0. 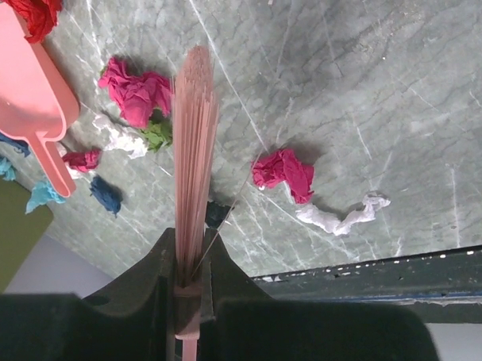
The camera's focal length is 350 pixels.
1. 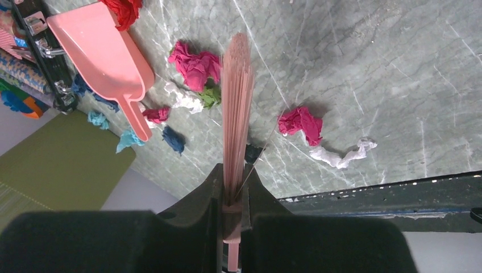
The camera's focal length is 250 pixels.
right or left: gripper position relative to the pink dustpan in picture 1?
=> Right.
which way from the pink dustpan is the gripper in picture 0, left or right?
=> Right.
